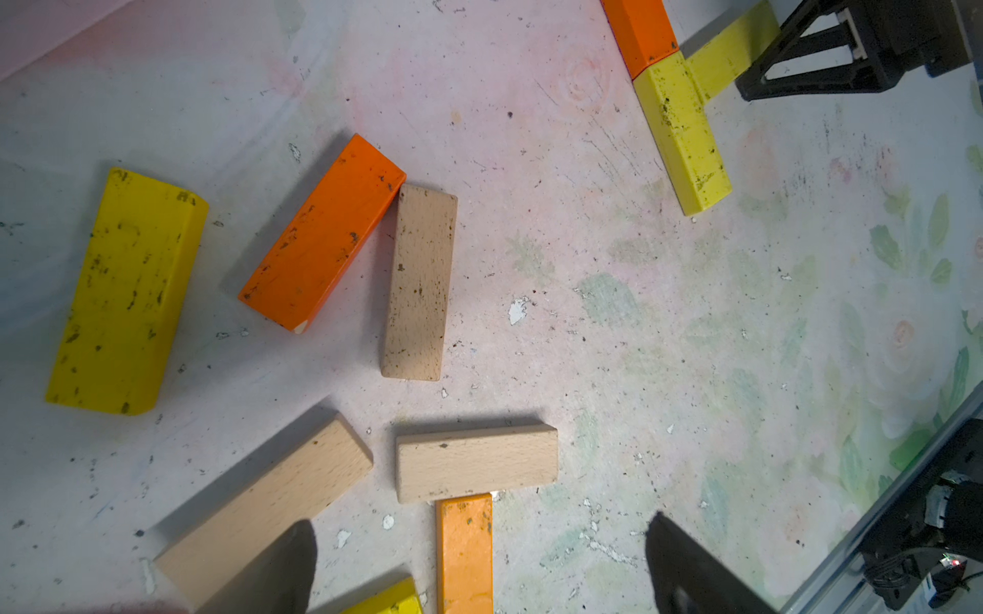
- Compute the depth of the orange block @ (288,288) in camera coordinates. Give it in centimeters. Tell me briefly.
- Looks like 15.3cm.
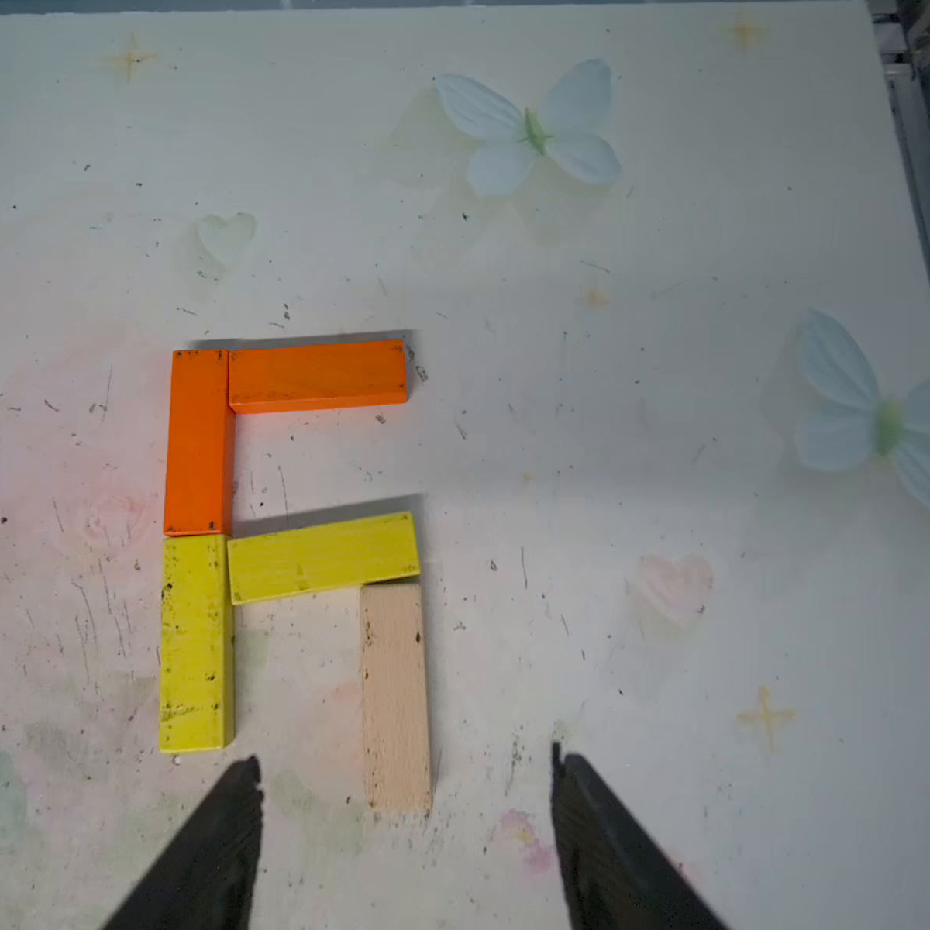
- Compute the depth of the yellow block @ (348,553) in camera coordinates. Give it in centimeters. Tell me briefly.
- Looks like 24.9cm.
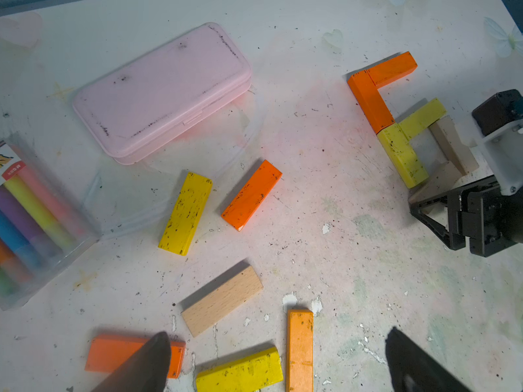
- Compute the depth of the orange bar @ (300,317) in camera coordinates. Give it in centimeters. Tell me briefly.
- Looks like 25.5cm.
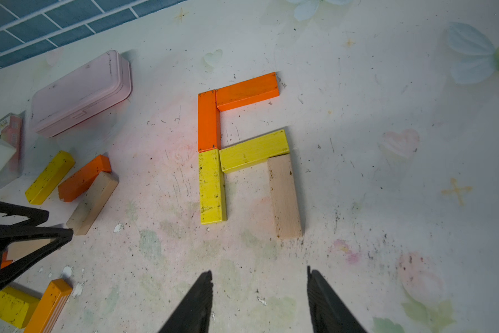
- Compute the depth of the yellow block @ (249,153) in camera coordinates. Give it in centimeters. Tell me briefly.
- Looks like 24.2cm.
